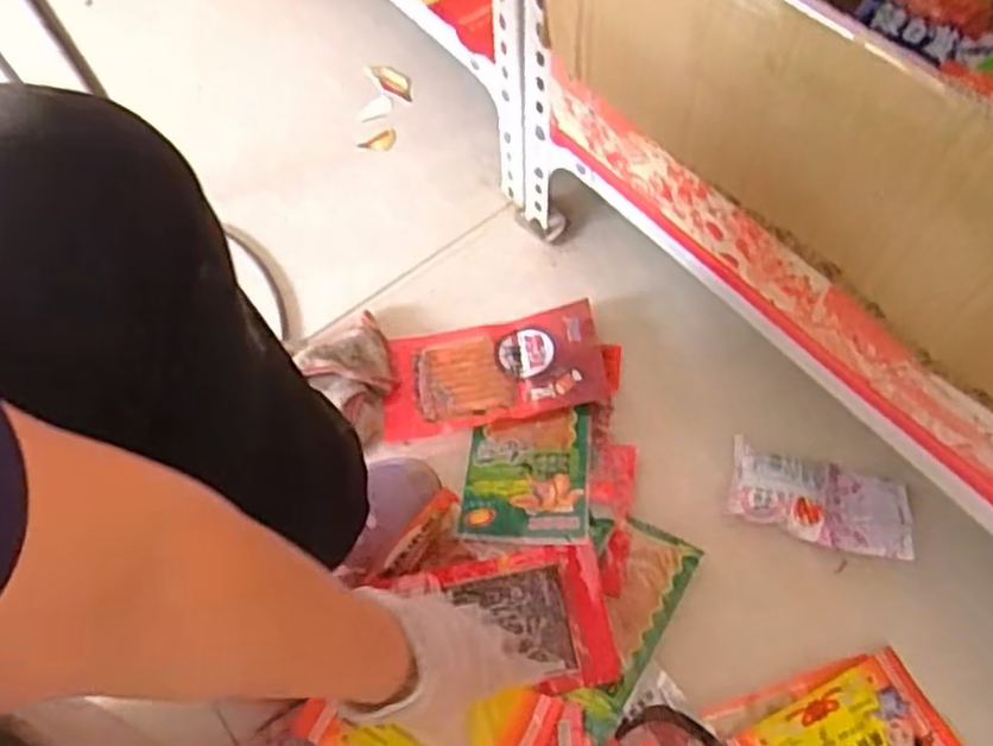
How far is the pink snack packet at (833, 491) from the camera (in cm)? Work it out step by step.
Opposite edges: (732, 477), (913, 529)
Actual size ~ 15.0 cm
Size in pixels = sqrt((913 - 732)**2 + (529 - 477)**2) = 188 px
Focal length ~ 810 px
Depth = focal length * actual size / size in pixels = 810 * 15.0 / 188 = 64.6 cm
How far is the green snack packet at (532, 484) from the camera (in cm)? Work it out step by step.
Opposite edges: (560, 411), (560, 544)
Actual size ~ 11.0 cm
Size in pixels = 544 - 411 = 133 px
Depth = focal length * actual size / size in pixels = 810 * 11.0 / 133 = 67.0 cm
